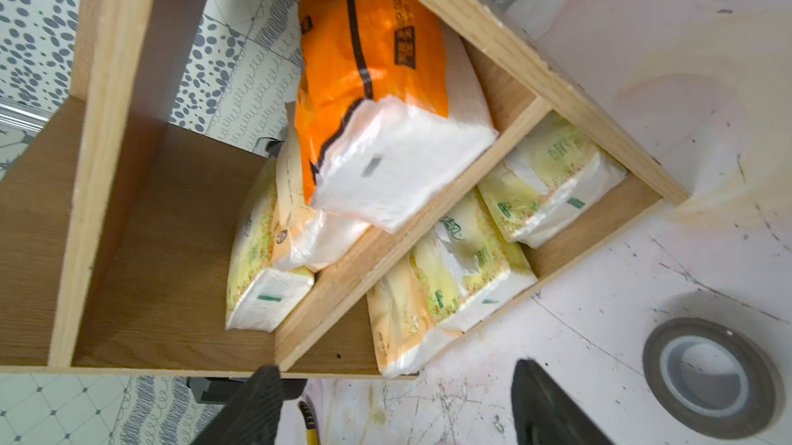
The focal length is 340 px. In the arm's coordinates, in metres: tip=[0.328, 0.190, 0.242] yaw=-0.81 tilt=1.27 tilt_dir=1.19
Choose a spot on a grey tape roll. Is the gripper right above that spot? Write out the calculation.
Grey tape roll: pixel (710, 376)
Spot straight below the gripper: (673, 408)
Gap right in the picture ≈ 0.018 m
Gap up in the picture ≈ 0.016 m
Picture right, in the arm's axes = (cos(yaw), sin(yaw)) = (cos(-0.81), sin(-0.81)) = (0.689, -0.724)
Picture up, in the arm's axes = (-sin(yaw), cos(yaw)) = (0.724, 0.689)
Move = gap right · picture right + gap up · picture up = 0.018 · (0.689, -0.724) + 0.016 · (0.724, 0.689) = (0.024, -0.002) m
Goal = tip + move = (0.328, 0.190) + (0.024, -0.002) = (0.352, 0.188) m
Length of the move = √(0.024² + (-0.002)²) = 0.024 m
Lined up (within 0.02 m)? 0.024 ≥ 0.02, so no
